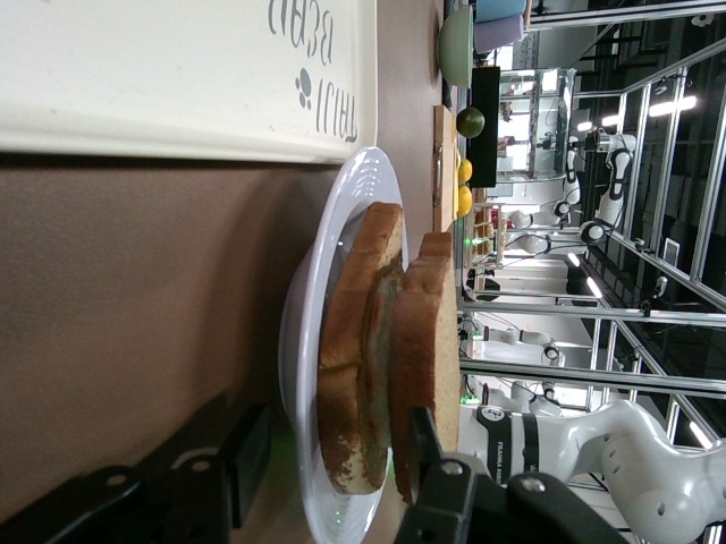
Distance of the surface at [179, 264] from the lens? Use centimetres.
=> 13.8
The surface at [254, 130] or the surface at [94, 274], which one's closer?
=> surface at [94, 274]
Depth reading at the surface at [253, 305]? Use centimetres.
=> 18.4
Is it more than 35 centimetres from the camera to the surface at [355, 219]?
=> No.
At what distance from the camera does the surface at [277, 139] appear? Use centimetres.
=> 19.6
